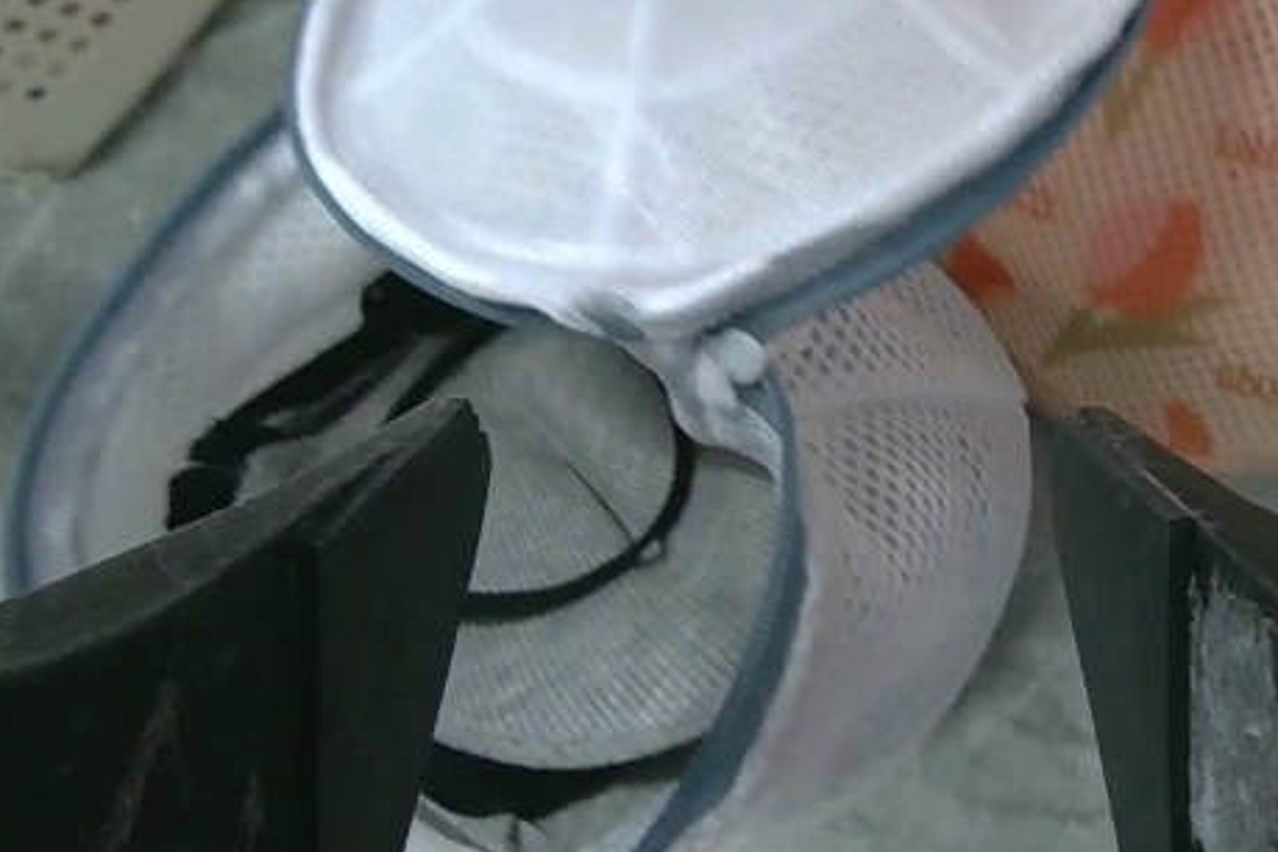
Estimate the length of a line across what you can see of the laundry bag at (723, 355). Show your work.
Actual size: about 16.1 cm
Opposite edges: (293, 80), (1020, 546)
Apparent size = sqrt((1020 - 293)^2 + (546 - 80)^2) = 864 px
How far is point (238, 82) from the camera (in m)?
0.382
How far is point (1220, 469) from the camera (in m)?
0.253
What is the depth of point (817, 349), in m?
0.192
